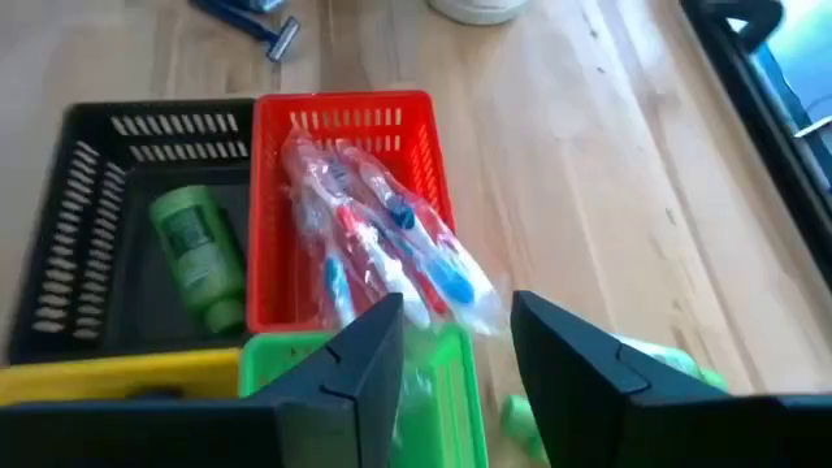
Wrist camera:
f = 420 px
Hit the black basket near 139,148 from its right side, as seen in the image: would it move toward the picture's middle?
no
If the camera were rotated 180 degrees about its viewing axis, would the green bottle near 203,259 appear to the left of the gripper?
no
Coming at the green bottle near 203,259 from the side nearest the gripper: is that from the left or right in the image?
right
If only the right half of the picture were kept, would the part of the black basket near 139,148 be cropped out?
yes
